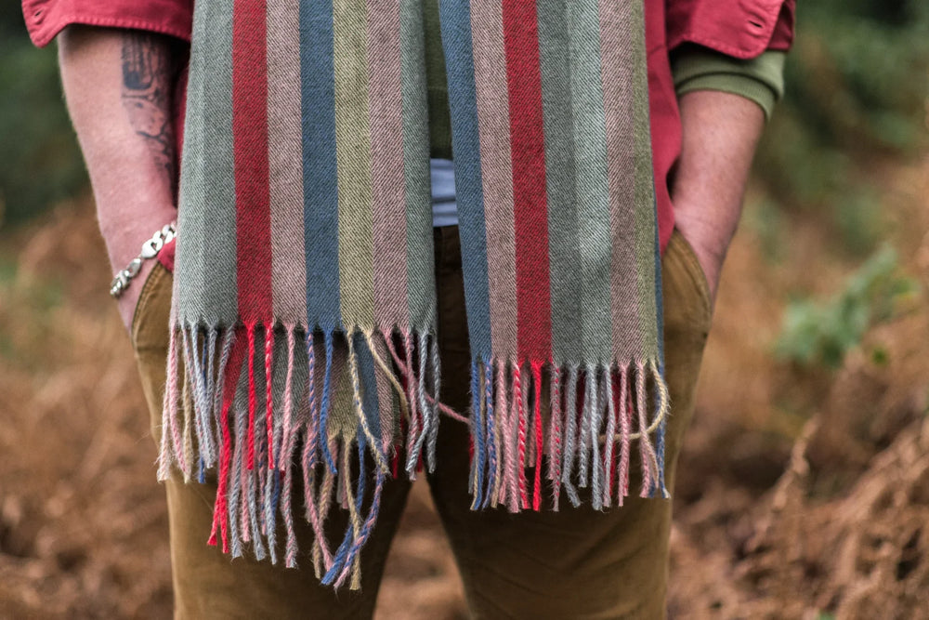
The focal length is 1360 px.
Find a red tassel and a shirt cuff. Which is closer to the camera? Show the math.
Red tassel: pixel (538, 436), depth: about 95.6 cm
Shirt cuff: pixel (730, 74), depth: about 106.3 cm
Compare the depths: 95.6 < 106.3
Answer: red tassel
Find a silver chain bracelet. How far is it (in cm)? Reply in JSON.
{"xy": [143, 256], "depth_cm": 98.4}
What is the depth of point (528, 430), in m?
0.965
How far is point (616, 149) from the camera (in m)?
0.955
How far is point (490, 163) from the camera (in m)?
0.947
